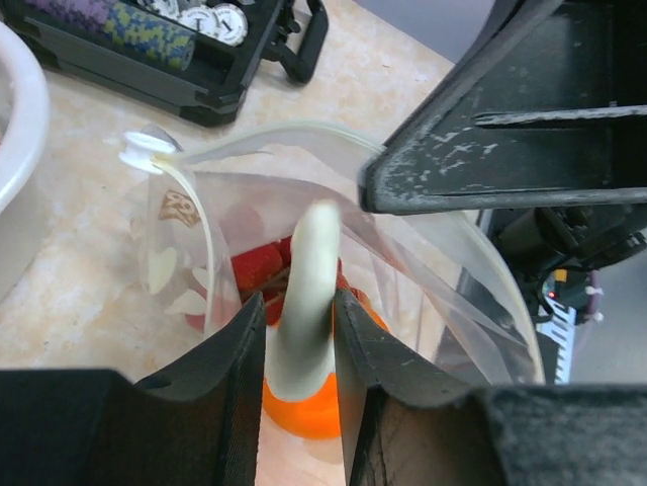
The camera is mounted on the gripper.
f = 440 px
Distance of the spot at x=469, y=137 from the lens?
12 cm

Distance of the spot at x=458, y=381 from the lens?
8 cm

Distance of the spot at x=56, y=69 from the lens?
39 cm

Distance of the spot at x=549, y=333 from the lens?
44 cm

